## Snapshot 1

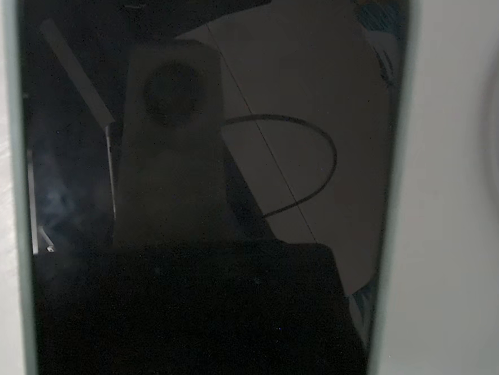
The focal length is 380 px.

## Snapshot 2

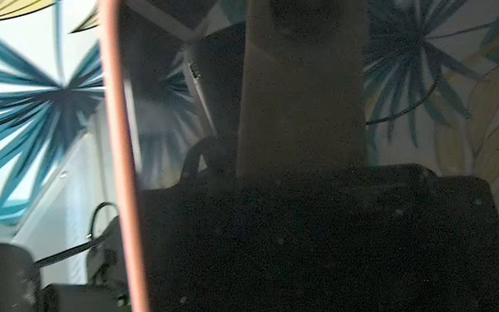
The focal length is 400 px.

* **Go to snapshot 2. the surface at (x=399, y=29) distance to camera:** 0.057 m.
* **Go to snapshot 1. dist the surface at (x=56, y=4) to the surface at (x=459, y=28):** 0.097 m.
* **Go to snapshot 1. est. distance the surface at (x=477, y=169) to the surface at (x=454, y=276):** 0.029 m.
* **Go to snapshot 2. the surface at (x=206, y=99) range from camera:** 0.065 m.
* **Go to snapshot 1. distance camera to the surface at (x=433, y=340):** 0.120 m.
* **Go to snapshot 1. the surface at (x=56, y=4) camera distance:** 0.060 m.
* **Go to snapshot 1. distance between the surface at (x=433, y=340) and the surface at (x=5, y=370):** 0.126 m.
